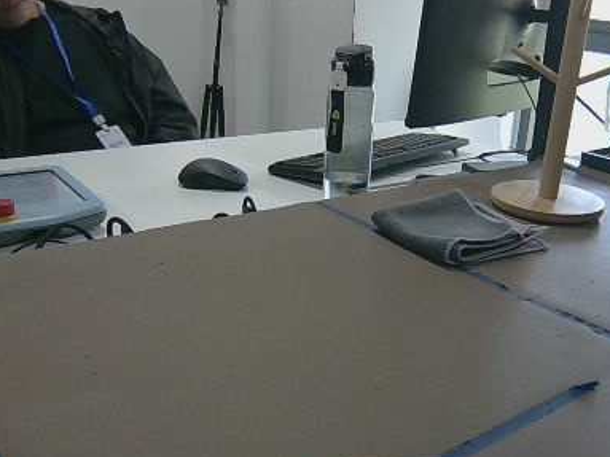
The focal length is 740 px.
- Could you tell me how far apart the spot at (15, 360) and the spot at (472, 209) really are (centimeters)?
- They're about 45.4 centimeters apart.
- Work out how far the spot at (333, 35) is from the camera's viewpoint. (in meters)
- About 2.384 meters.
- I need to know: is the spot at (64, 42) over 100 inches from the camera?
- No
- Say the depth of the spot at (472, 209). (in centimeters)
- Around 74.3 centimeters.
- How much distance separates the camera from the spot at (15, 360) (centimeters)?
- Estimated at 46.7 centimeters.
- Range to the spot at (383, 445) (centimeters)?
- Around 39.0 centimeters.
